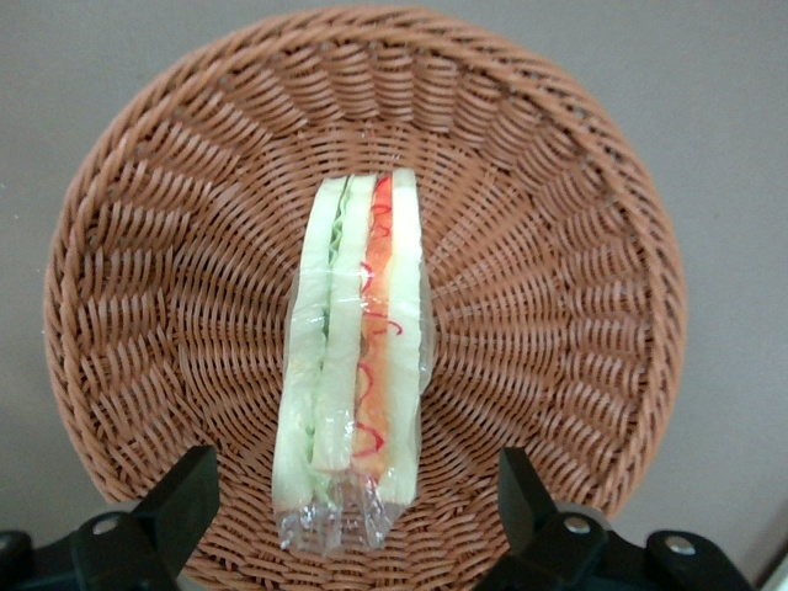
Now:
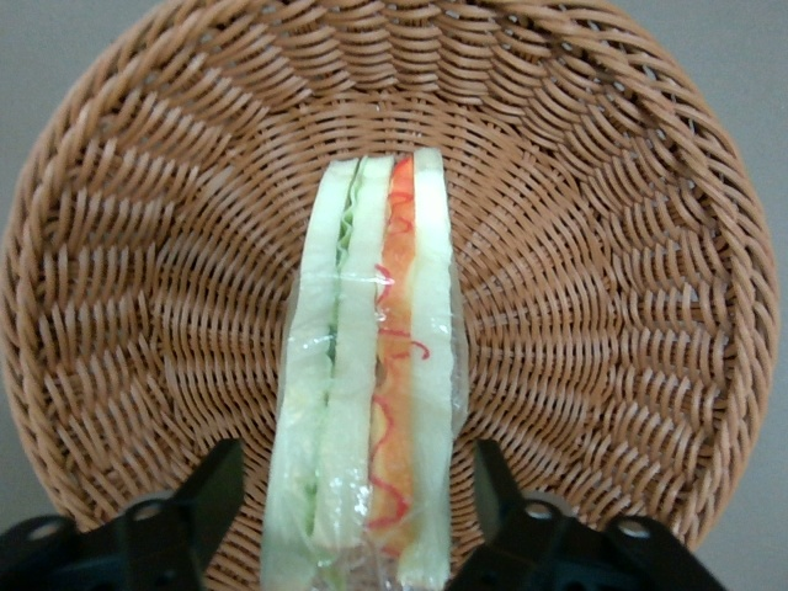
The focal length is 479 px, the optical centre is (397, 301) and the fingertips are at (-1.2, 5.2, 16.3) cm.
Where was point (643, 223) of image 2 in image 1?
[581, 231]
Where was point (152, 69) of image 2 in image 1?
[179, 105]
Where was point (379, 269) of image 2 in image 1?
[363, 265]
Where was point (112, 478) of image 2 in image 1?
[135, 448]
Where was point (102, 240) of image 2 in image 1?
[131, 244]
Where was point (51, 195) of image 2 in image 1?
[93, 205]
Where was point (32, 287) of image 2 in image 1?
[75, 282]
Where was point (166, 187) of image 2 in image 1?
[184, 200]
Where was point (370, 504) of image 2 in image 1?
[355, 438]
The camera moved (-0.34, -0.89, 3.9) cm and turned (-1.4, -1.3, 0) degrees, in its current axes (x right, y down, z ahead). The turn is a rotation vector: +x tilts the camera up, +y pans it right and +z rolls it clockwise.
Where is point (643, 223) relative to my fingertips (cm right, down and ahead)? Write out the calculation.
In image 1: (581, 231)
Lens distortion: small
With the camera's turn undone = (581, 231) rotated by (1.4, 1.3, 0) degrees = (594, 218)
Parallax in x = 594 − 643 = -49 px
Pixels from centre = 594 − 397 = 197 px
Depth = (focal length × move right − pixels from centre × move ahead) ÷ parallax = (479 × (-0.34) − 197 × 3.9) ÷ (-49) = (-162.86 − 768.3) ÷ (-49) = -931.16 ÷ (-49) = 19.0 cm
Right of the camera = (x − centre x) × depth ÷ focal length = (643 − 397) × 19.0 ÷ 479 = 9.8 cm
Down from the camera = (y − centre y) × depth ÷ focal length = (223 − 301) × 19.0 ÷ 479 = -3.1 cm
Offset = (right, down, depth) − fingertips = (9.8, -3.1, 19.0) − (-1.2, 5.2, 16.3) = (11.0, -8.3, 2.7) cm
Between the fingers? no
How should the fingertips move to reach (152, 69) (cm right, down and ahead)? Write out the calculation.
In image 1: (179, 105)
Lens distortion: small
With the camera's turn undone = (179, 105) rotated by (1.4, 1.3, 0) degrees = (190, 93)
Parallax in x = 190 − 152 = 38 px
Pixels from centre = 190 − 397 = -207 px
Depth = (focal length × move right − pixels from centre × move ahead) ÷ parallax = (479 × (-0.34) − (-207) × 3.9) ÷ 38 = (-162.86 − (-807.3)) ÷ 38 = 644.44 ÷ 38 = 17.0 cm
Right of the camera = (x − centre x) × depth ÷ focal length = (152 − 397) × 17.0 ÷ 479 = -8.7 cm
Down from the camera = (y − centre y) × depth ÷ focal length = (69 − 301) × 17.0 ÷ 479 = -8.2 cm
Offset = (right, down, depth) − fingertips = (-8.7, -8.2, 17.0) − (-1.2, 5.2, 16.3) = (-7.5, -13.4, 0.7) cm
Between the fingers? no
